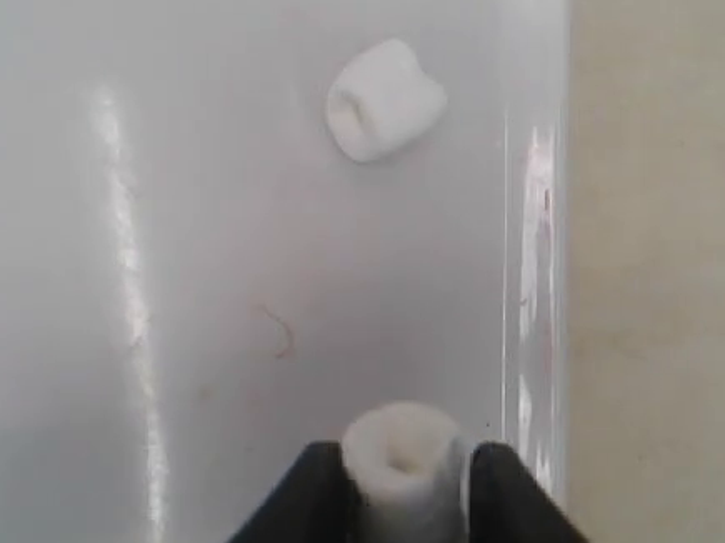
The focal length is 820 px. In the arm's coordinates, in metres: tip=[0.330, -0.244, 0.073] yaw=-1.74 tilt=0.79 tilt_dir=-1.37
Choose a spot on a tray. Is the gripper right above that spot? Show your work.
Tray: at (42, 338)
Spot straight below the gripper: (415, 501)
Error right in the picture ≈ -0.024 m
Error up in the picture ≈ 0.017 m
Picture right, in the arm's axes = (cos(yaw), sin(yaw)) = (cos(-1.74), sin(-1.74)) = (-0.168, -0.986)
Picture up, in the arm's axes = (-sin(yaw), cos(yaw)) = (0.986, -0.168)
Move = error right × picture right + error up × picture up = -0.024 × (-0.168, -0.986) + 0.017 × (0.986, -0.168) = (0.021, 0.021) m
Goal = tip + move = (0.330, -0.244) + (0.021, 0.021) = (0.351, -0.223) m
Length of the move = √(0.021² + 0.021²) = 0.030 m
Lined up (within 0.02 m)? 0.030 ≥ 0.02, so no
